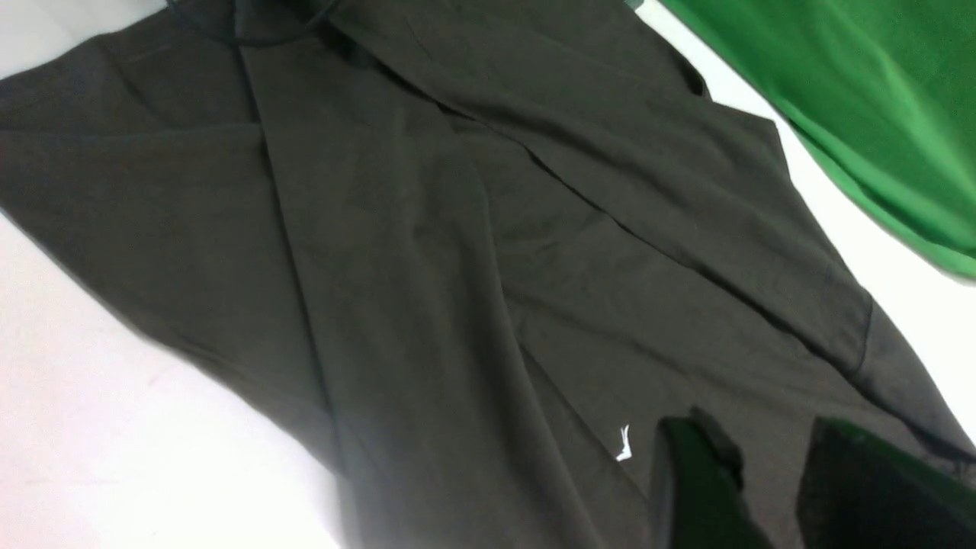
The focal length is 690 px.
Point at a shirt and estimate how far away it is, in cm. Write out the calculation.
Position in the image: (458, 267)
Edge pixels: (69, 274), (852, 274)
Size in pixels = 852 - 69 = 783 px
True size: about 57.3 cm
Distance from the camera = focal length * true size / size in pixels = 690 * 57.3 / 783 = 50.5 cm
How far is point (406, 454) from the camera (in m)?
0.42
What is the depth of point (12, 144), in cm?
42.9
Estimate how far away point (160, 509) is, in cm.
37.8
